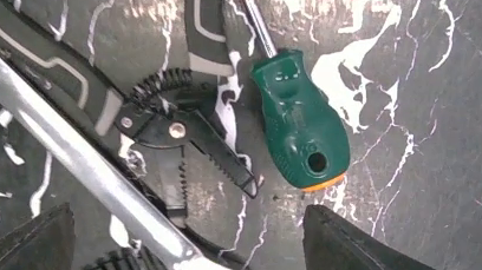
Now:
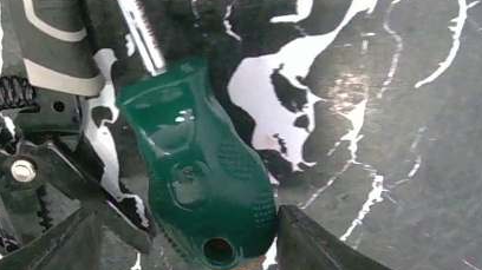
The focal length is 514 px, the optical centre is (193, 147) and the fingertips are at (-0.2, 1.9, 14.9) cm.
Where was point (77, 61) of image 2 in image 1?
[222, 54]
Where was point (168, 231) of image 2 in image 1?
[282, 151]
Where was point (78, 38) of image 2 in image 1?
[223, 40]
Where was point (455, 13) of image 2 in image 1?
[448, 24]
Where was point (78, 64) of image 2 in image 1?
[222, 56]
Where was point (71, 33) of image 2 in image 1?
[220, 36]
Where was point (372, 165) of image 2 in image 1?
[405, 127]
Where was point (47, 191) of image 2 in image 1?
[185, 154]
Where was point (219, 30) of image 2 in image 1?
[306, 37]
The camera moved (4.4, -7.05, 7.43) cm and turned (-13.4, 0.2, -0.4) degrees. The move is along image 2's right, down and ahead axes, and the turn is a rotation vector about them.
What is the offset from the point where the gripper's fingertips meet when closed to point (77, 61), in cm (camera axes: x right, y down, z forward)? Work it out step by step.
In image 1: (222, 54)
Lens distortion: small
Corrected for the turn = (222, 54) rotated by (13.4, -0.2, 0.4) degrees = (223, -78)
Parallax in x = 223 - 77 = 146 px
Pixels from centre = 223 - 193 = 30 px
Depth = (focal length * move right - pixels from centre * move ahead) / parallax = (514 * 4.4 - 30 * 7.43) / 146 = (2261.6 - 222.9) / 146 = 2038.7 / 146 = 14.0 cm
Right of the camera = (x - centre x) * depth / focal length = (77 - 193) * 14.0 / 514 = -3.2 cm
Down from the camera = (y - centre y) * depth / focal length = (61 - 147) * 14.0 / 514 = -2.3 cm
Offset = (right, down, depth) - fingertips = (-3.2, -2.3, 14.0) - (-0.2, 1.9, 14.9) = (-3.0, -4.2, -0.9) cm
Would the fingertips close on that exact spot? no
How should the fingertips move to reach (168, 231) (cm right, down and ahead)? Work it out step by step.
In image 1: (282, 151)
Lens distortion: small
Corrected for the turn = (282, 151) rotated by (13.4, -0.2, 0.4) degrees = (283, 29)
Parallax in y = 29 - 231 = -202 px
Pixels from centre = 29 - 147 = -118 px
Depth = (focal length * move down - pixels from centre * move ahead) / parallax = (514 * (-7.05) - (-118) * 7.43) / (-202) = (-3623.7 - (-876.74)) / (-202) = -2746.96 / (-202) = 13.6 cm
Right of the camera = (x - centre x) * depth / focal length = (168 - 193) * 13.6 / 514 = -0.7 cm
Down from the camera = (y - centre y) * depth / focal length = (231 - 147) * 13.6 / 514 = 2.2 cm
Offset = (right, down, depth) - fingertips = (-0.7, 2.2, 13.6) - (-0.2, 1.9, 14.9) = (-0.5, 0.3, -1.3) cm
Would the fingertips close on that exact spot? yes
